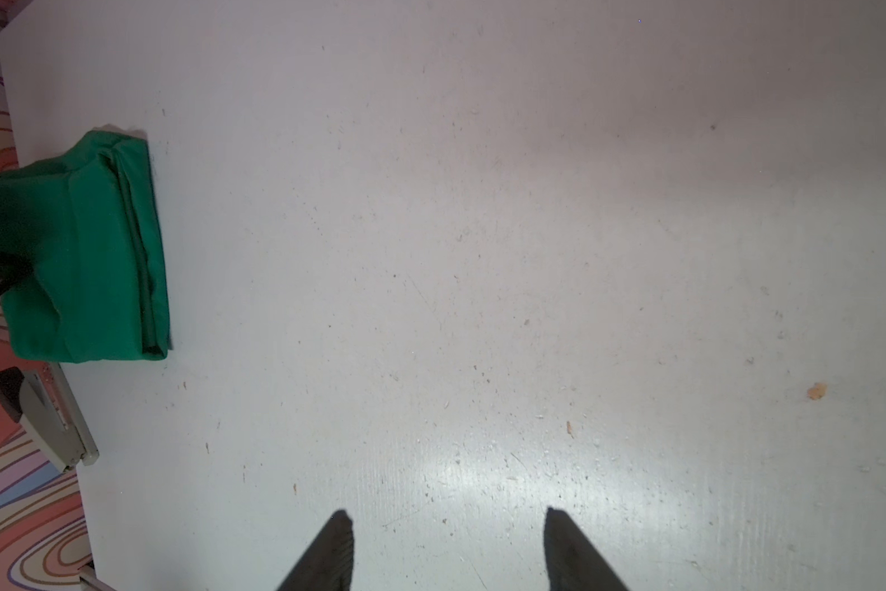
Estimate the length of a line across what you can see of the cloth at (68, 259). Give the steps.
Physical size ≈ 21.1 cm
Edges: (54, 158), (83, 361)
Size in pixels = sqrt((83 - 54)^2 + (361 - 158)^2) = 205 px
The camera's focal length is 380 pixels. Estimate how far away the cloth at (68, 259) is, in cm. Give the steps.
Depth = focal length * physical size / size in pixels = 380 * 21.1 / 205 = 39.1 cm
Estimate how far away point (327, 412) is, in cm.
30.0
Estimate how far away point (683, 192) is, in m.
0.179
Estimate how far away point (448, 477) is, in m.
0.258
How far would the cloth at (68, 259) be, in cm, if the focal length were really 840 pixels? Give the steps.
Depth = focal length * physical size / size in pixels = 840 * 21.1 / 205 = 86.5 cm
